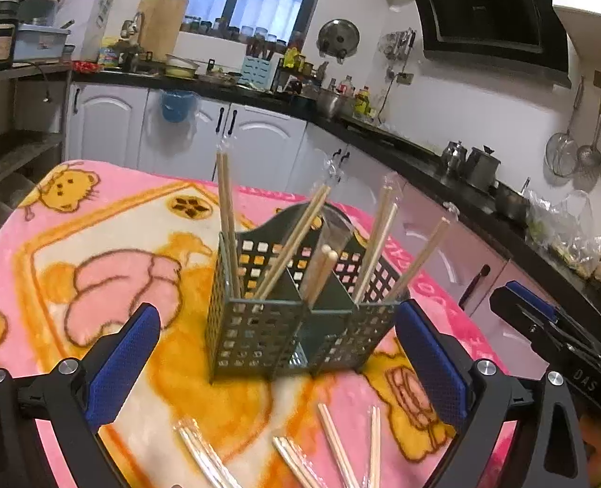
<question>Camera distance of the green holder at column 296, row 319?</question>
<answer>226mm</answer>
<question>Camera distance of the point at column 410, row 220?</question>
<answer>749mm</answer>
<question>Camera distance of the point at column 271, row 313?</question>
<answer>214mm</answer>
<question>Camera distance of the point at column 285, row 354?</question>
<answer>251mm</answer>
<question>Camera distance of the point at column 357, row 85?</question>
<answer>1850mm</answer>
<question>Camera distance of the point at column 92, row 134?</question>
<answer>1072mm</answer>
